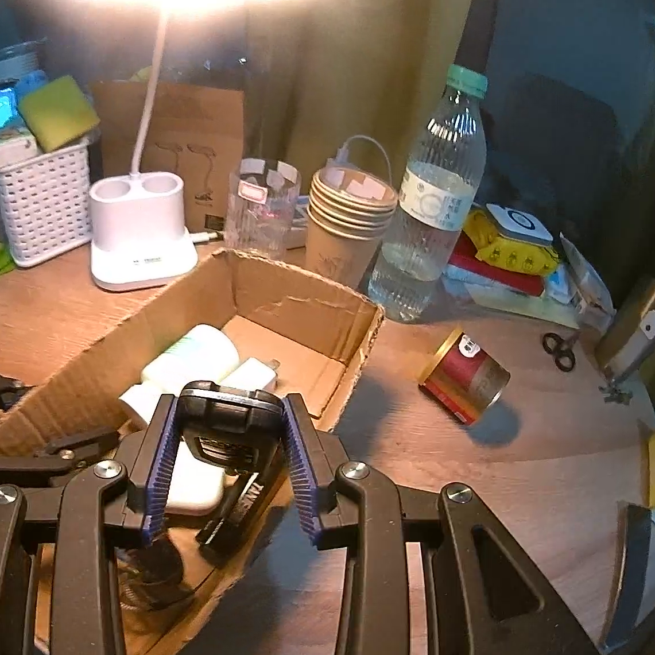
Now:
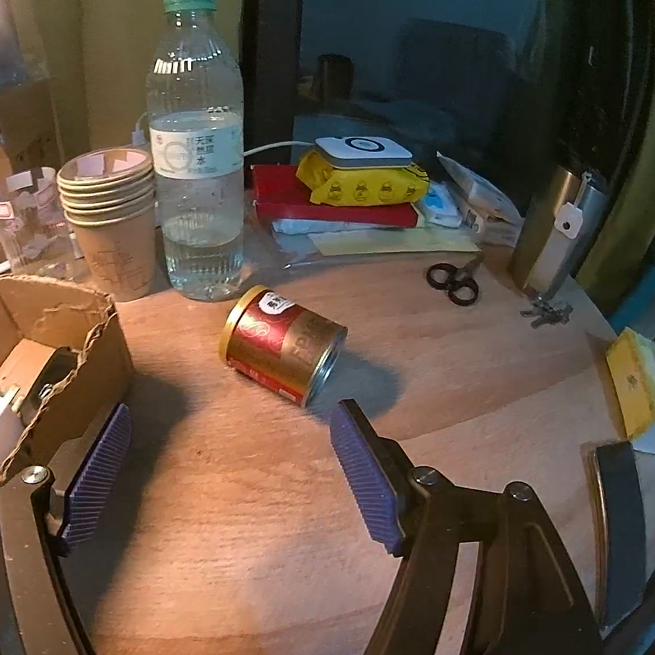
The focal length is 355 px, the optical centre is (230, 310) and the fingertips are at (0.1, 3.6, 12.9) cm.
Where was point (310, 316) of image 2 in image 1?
[491, 363]
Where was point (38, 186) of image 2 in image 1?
[267, 177]
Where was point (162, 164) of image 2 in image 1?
[414, 206]
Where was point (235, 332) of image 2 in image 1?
[441, 363]
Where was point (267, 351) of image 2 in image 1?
[459, 383]
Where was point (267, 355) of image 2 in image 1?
[458, 386]
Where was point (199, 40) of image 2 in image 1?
[468, 121]
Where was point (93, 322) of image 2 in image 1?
[341, 321]
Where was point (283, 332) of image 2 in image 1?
[473, 372]
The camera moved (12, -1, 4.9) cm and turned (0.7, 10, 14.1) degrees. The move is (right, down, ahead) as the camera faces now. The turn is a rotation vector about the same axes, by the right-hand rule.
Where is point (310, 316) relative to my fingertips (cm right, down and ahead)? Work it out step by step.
In image 1: (491, 363)
Lens distortion: too large to triangulate
Depth ~ 19.9 cm
Right of the camera = (x - centre x) * depth / focal length = (310 - 230) * 19.9 / 355 = 4.5 cm
Down from the camera = (y - centre y) * depth / focal length = (316 - 310) * 19.9 / 355 = 0.3 cm
Offset = (right, down, depth) - fingertips = (4.5, 0.3, 19.9) - (0.1, 3.6, 12.9) = (4.4, -3.3, 7.0) cm
Is that point where the fingertips would close? no
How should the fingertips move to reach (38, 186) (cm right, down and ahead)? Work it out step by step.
In image 1: (267, 177)
Lens distortion: too large to triangulate
Depth ~ 26.2 cm
Right of the camera ~ -16.7 cm
Down from the camera ~ -10.7 cm
Offset = (right, down, depth) - fingertips = (-16.7, -10.7, 26.2) - (0.1, 3.6, 12.9) = (-16.8, -14.3, 13.3) cm
Is that point where the fingertips would close? no
